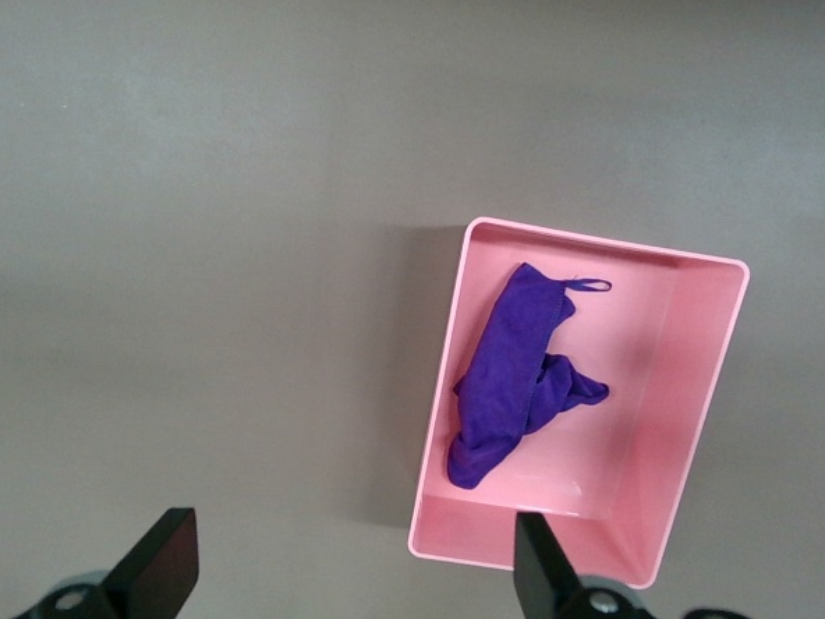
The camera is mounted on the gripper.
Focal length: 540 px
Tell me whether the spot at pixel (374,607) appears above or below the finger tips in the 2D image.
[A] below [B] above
[A]
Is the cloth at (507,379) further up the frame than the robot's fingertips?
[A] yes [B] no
[A]
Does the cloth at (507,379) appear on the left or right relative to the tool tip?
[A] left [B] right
[B]
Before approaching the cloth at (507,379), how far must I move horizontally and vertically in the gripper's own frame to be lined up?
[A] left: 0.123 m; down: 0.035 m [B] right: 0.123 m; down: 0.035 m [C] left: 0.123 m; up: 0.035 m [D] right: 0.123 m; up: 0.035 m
[B]
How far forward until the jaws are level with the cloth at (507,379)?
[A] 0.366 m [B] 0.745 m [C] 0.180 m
[A]
